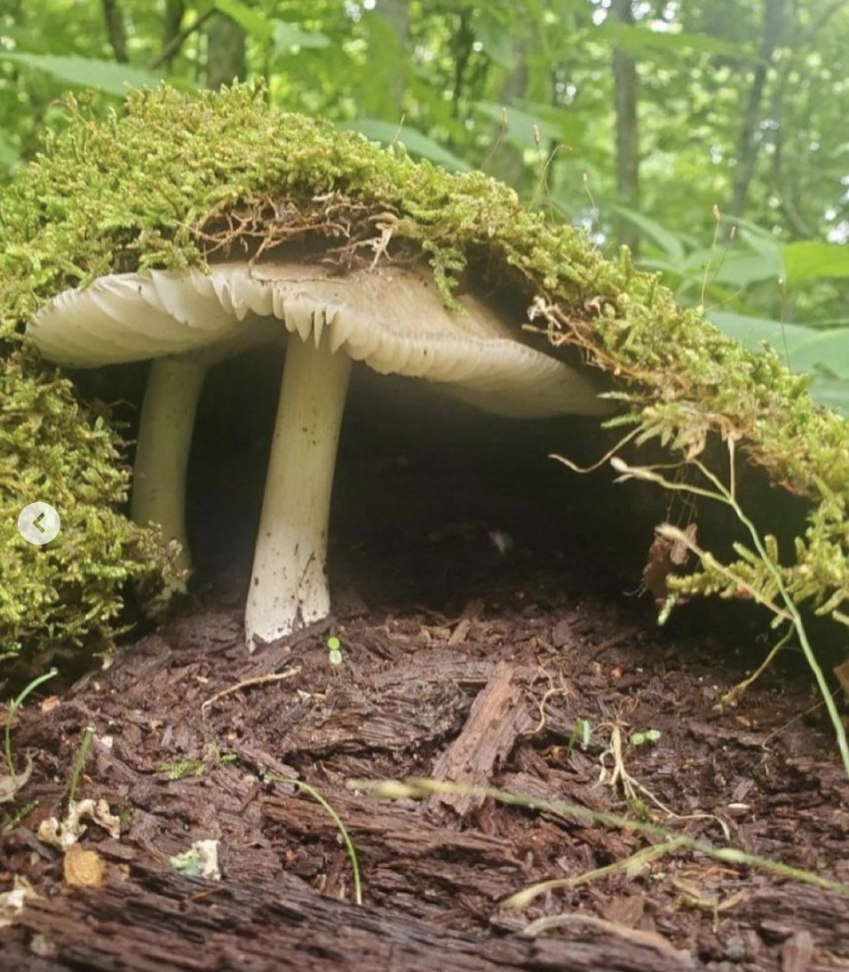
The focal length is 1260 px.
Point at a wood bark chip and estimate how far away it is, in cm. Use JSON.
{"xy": [484, 740], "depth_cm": 19.4}
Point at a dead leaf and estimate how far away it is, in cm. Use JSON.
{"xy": [665, 561], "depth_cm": 20.5}
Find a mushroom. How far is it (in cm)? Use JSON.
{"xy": [309, 386], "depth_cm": 22.9}
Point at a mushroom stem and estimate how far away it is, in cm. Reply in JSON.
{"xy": [297, 496], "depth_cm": 23.3}
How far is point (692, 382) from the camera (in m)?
0.199
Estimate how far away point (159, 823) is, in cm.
17.9
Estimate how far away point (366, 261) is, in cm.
20.6
